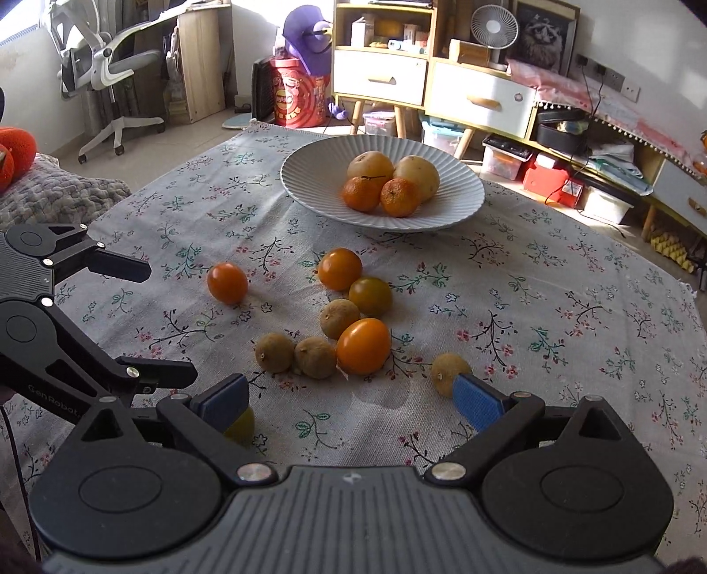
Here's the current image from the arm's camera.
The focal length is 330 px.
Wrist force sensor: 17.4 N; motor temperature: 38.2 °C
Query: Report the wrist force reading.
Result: 17.4 N
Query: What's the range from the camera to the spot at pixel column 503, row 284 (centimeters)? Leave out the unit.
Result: 25.9
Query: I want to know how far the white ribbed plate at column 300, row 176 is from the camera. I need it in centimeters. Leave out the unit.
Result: 30.6
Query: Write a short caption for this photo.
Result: Small round fruits on a floral tablecloth
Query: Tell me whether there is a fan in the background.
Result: Yes, a small fan stands on the furniture at the back.
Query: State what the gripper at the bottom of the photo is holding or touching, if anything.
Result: It doesn't appear to be holding anything; its jaws are wide open.
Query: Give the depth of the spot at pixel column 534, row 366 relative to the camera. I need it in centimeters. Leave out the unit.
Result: 20.4
